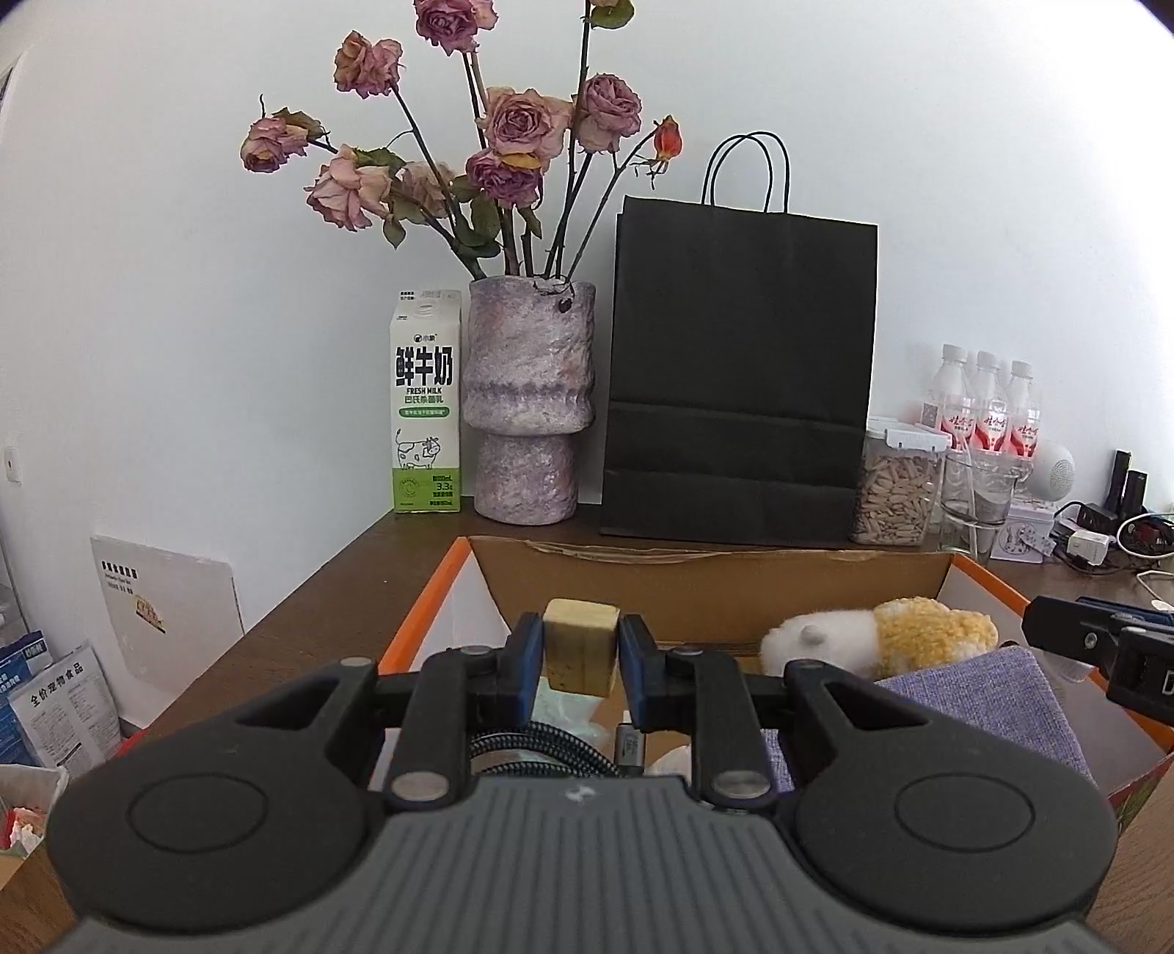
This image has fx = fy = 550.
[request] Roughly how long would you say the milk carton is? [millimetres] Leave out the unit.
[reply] 234
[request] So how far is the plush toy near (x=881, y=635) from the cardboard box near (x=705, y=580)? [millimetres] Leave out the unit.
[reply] 111
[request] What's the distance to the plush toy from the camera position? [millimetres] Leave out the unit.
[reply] 256
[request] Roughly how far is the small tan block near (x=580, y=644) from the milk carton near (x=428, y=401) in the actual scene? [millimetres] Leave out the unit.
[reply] 446
